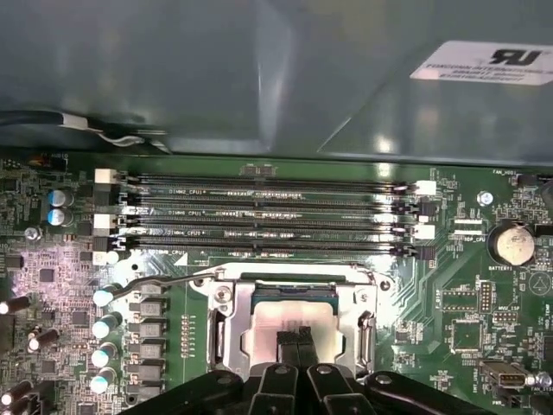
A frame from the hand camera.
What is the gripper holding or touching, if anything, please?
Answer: It seems to be at the processor, though contact is unclear.
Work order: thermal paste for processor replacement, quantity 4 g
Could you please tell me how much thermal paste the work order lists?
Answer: 4 g
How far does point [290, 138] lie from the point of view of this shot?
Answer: 14.0 centimetres.
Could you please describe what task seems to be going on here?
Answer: The gripper seems to be working at the processor socket, perhaps to install or remove the processor.
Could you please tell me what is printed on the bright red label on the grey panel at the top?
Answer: The label is white, not red.
